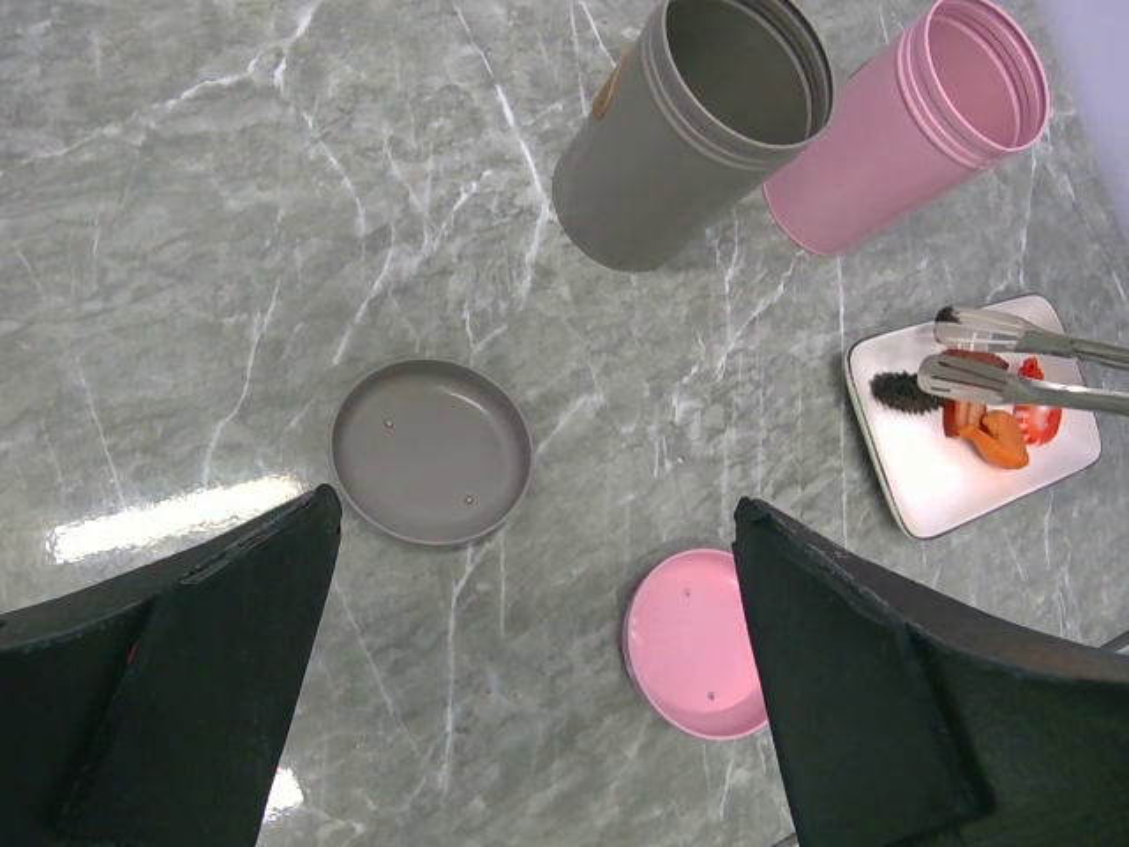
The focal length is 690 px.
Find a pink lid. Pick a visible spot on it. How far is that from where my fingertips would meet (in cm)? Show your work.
Where the fingertips would meet: at (534, 510), depth ≈ 14.9 cm
Pink lid: at (688, 652), depth ≈ 43.4 cm
Forward = object depth - fingertip depth = 43.4 - 14.9 = 28.5 cm
Right of the fingertips ≈ 8.6 cm
Down from the fingertips ≈ 12.3 cm
Straight-line distance = √(forward² + right² + down²) = √(28.5² + 8.6² + 12.3²) = 32.2 cm
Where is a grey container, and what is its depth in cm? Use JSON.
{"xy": [718, 96], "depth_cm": 42.2}
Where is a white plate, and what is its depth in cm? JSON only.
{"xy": [939, 486], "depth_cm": 52.6}
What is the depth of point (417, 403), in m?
0.406
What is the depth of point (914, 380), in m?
0.536
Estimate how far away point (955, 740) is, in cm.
6.5
